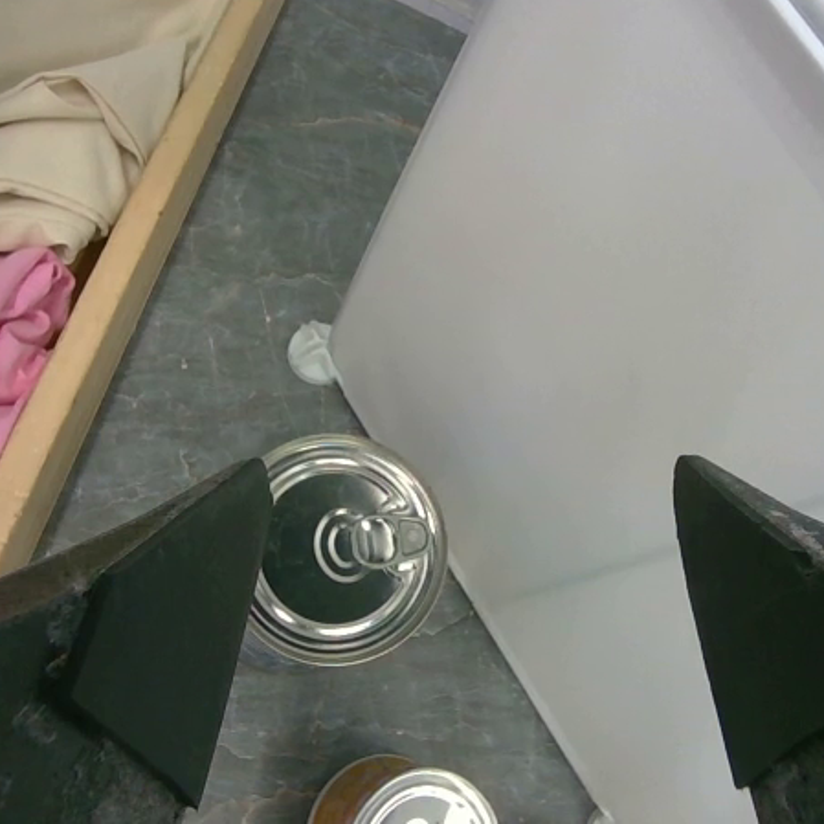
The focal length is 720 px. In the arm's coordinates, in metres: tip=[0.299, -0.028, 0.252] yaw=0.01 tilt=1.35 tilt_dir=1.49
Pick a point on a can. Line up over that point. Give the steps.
Can: pixel (355, 556)
Where the gripper would land: (327, 586)
Offset right in the image: about 0.009 m
Offset up in the image: about 0.011 m
Image right, in the arm's axes = (cos(yaw), sin(yaw)) = (cos(0.01), sin(0.01)) = (1.000, 0.010)
Image up, in the arm's axes = (-sin(yaw), cos(yaw)) = (-0.010, 1.000)
Move = offset right * image right + offset up * image up = 0.009 * (1.000, 0.010) + 0.011 * (-0.010, 1.000) = (0.009, 0.011) m
New position = tip + move = (0.299, -0.028) + (0.009, 0.011) = (0.308, -0.017) m
Length of the move = sqrt(0.009^2 + 0.011^2) = 0.014 m
Lined up before the move (within 0.02 m)? 0.014 < 0.02, so yes
